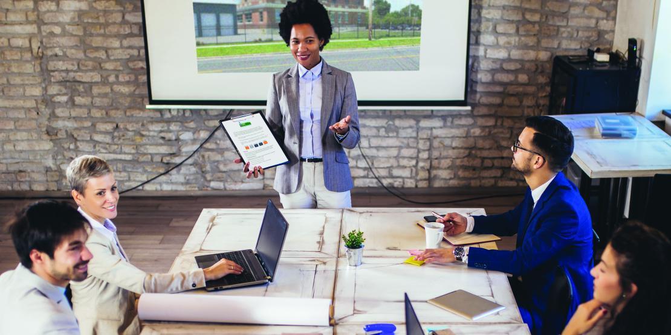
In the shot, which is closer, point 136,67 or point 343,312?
point 343,312

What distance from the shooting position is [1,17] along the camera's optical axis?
5109 mm

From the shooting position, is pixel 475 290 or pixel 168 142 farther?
pixel 168 142

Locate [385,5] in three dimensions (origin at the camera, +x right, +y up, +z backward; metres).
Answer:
(0.40, 1.30, -4.95)

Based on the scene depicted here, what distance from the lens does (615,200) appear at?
411 centimetres

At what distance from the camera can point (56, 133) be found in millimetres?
5398

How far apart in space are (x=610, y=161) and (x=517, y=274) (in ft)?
4.48

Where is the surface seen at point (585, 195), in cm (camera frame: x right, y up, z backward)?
(167, -19, -416)

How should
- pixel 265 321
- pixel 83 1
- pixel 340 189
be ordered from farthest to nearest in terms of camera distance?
pixel 83 1
pixel 340 189
pixel 265 321

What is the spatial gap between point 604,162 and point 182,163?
3.48m

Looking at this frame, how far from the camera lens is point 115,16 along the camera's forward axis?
16.6 ft

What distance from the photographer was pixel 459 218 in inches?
113

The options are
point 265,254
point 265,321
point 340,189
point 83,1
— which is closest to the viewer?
point 265,321

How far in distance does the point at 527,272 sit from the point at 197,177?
3.61 metres

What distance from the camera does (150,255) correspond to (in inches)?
171

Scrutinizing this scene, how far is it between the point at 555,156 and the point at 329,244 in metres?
1.04

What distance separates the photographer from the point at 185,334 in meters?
2.12

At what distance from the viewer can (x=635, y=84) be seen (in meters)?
4.45

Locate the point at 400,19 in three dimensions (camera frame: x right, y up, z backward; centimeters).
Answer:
(52, 119, -497)

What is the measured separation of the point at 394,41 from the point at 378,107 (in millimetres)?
545

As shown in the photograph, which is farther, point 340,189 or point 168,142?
point 168,142

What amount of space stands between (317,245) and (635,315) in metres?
1.42

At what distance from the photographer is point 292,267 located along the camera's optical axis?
256cm
